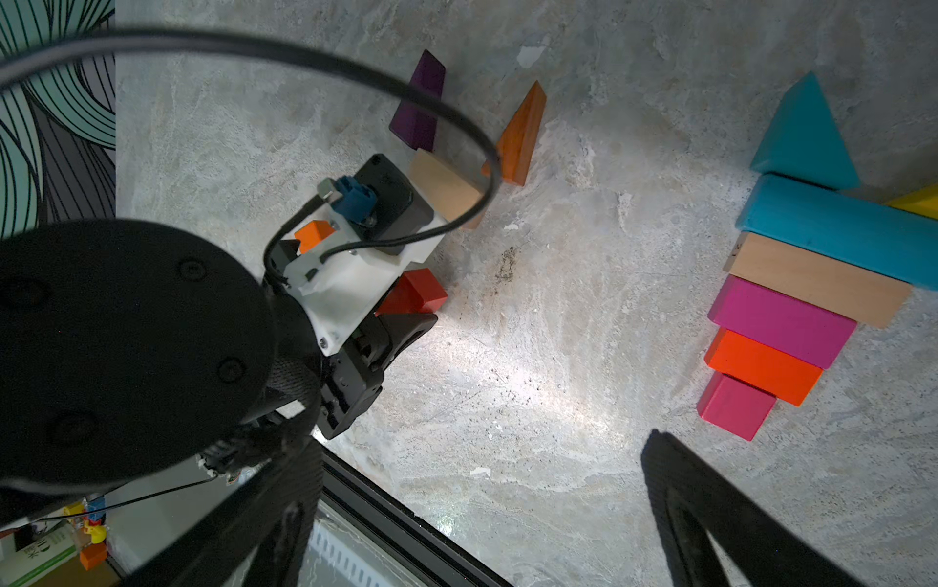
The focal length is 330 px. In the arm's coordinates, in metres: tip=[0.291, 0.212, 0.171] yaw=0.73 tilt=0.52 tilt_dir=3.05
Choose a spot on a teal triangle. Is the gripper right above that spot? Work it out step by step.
Teal triangle: pixel (803, 137)
Spot straight below the gripper: (558, 343)
Error right in the image ≈ 0.124 m
Error up in the image ≈ 0.119 m
Image right, in the arm's axes = (cos(yaw), sin(yaw)) = (cos(0.73), sin(0.73)) = (0.745, 0.667)
Image up, in the arm's axes = (-sin(yaw), cos(yaw)) = (-0.667, 0.745)
Move = error right * image right + error up * image up = 0.124 * (0.745, 0.667) + 0.119 * (-0.667, 0.745) = (0.013, 0.171) m
New position = tip + move = (0.291, 0.212) + (0.013, 0.171) = (0.304, 0.383) m
Length of the move = sqrt(0.013^2 + 0.171^2) = 0.171 m
Lined up (within 0.02 m)? 0.171 >= 0.02, so no
